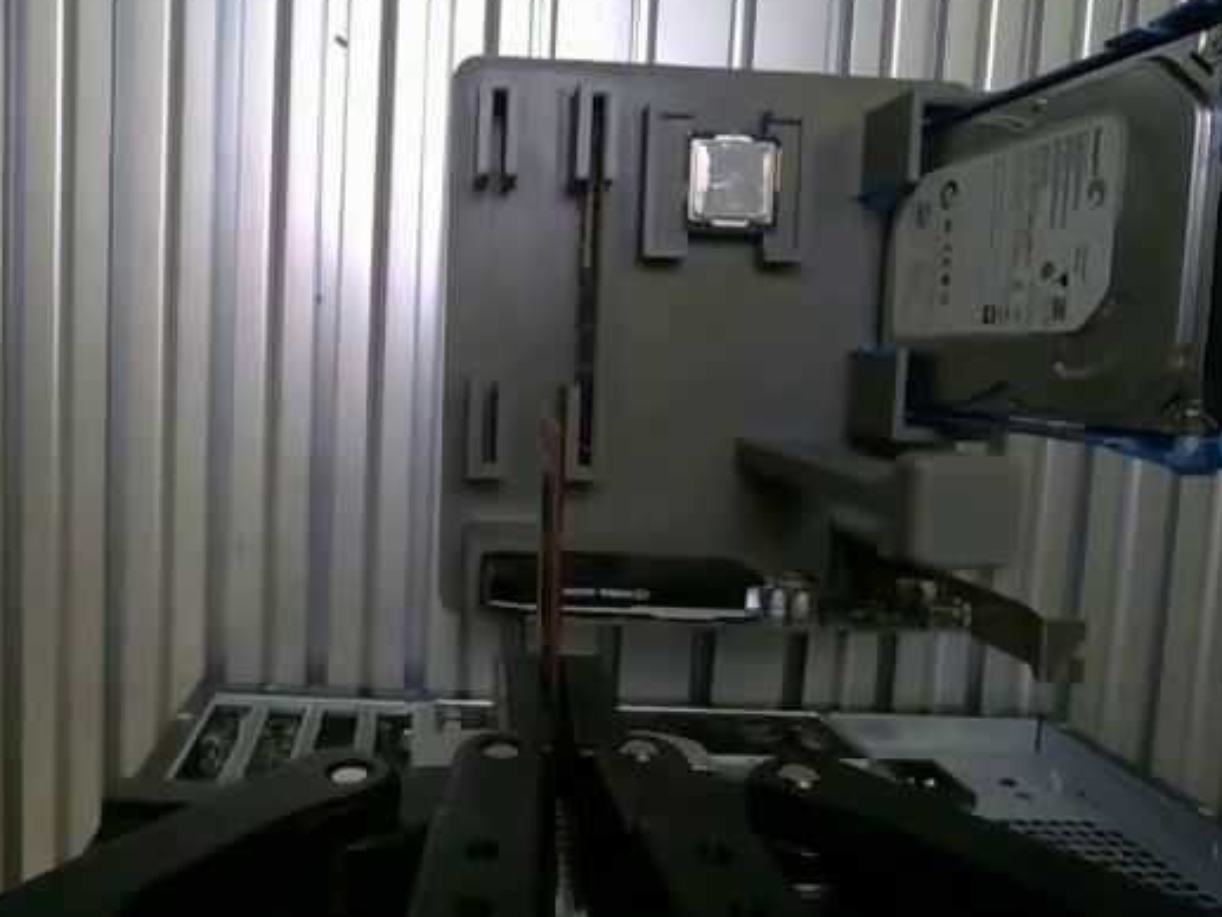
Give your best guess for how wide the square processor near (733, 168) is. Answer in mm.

34 mm

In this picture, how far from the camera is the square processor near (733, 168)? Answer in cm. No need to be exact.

35 cm

